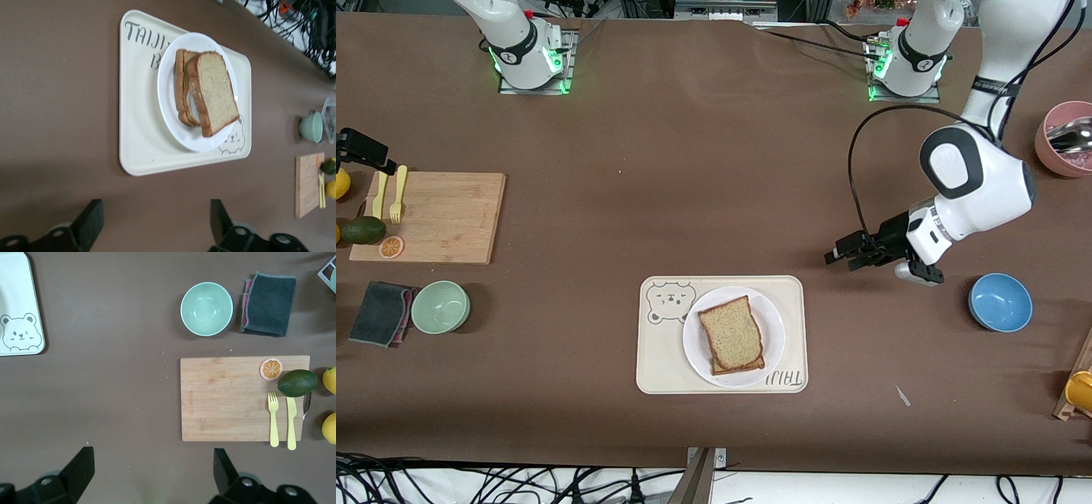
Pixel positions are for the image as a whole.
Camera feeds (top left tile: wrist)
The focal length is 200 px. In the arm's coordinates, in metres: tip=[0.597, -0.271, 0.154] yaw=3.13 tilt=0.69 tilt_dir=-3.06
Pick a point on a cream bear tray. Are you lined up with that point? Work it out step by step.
Cream bear tray: pixel (139, 121)
Where the gripper would land if lowered vertically: (91, 171)
Offset right in the picture ≈ 0.080 m
Offset up in the picture ≈ 0.070 m
Picture right, in the arm's axes = (cos(yaw), sin(yaw)) = (cos(3.13), sin(3.13)) = (-1.000, 0.012)
Picture up, in the arm's axes = (-sin(yaw), cos(yaw)) = (-0.012, -1.000)
Move = offset right × picture right + offset up × picture up = 0.080 × (-1.000, 0.012) + 0.070 × (-0.012, -1.000) = (-0.081, -0.069) m
Target = tip + move = (0.597, -0.271) + (-0.081, -0.069) = (0.516, -0.340) m
Distance to move = √((-0.081)² + (-0.069)²) = 0.106 m
Lined up (within 0.02 m)? 0.106 ≥ 0.02, so no
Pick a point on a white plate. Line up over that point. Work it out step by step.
White plate: pixel (168, 105)
Where the gripper would land if lowered vertically: (91, 171)
Offset right in the picture ≈ 0.140 m
Offset up in the picture ≈ 0.099 m
Picture right, in the arm's axes = (cos(yaw), sin(yaw)) = (cos(3.13), sin(3.13)) = (-1.000, 0.012)
Picture up, in the arm's axes = (-sin(yaw), cos(yaw)) = (-0.012, -1.000)
Move = offset right × picture right + offset up × picture up = 0.140 × (-1.000, 0.012) + 0.099 × (-0.012, -1.000) = (-0.141, -0.097) m
Target = tip + move = (0.597, -0.271) + (-0.141, -0.097) = (0.456, -0.368) m
Distance to move = √((-0.141)² + (-0.097)²) = 0.171 m
Lined up before moving (within 0.02 m)? 0.171 ≥ 0.02, so no
